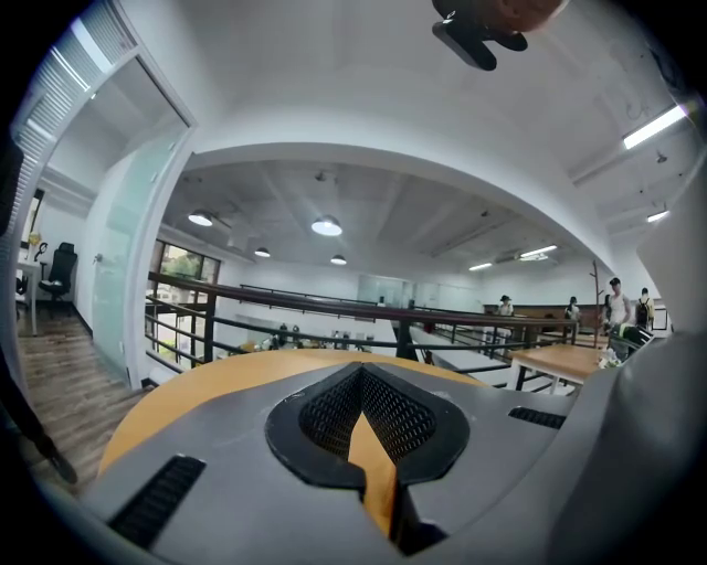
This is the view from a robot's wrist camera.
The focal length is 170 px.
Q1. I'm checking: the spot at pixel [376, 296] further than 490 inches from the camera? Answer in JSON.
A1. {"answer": false}

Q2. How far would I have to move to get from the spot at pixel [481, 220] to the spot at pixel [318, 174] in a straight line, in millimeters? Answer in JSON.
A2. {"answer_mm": 3868}

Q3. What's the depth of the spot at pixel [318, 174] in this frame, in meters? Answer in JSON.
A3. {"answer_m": 2.335}

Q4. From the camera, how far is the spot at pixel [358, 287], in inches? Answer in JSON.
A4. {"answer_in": 236.9}

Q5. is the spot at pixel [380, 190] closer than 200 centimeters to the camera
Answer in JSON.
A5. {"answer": false}

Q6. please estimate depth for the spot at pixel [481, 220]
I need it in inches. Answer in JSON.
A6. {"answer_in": 137.0}

